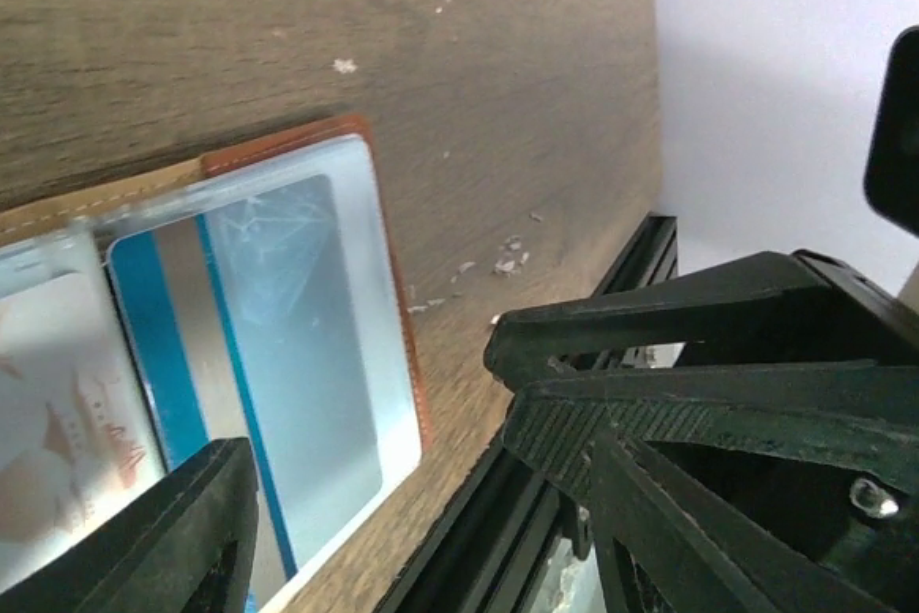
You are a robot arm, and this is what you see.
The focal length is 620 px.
### For alignment with the pale pink-patterned card, what lateral step should the arm take? I need it in inches. Round it. Format: JSON Positive means right.
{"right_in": -2}

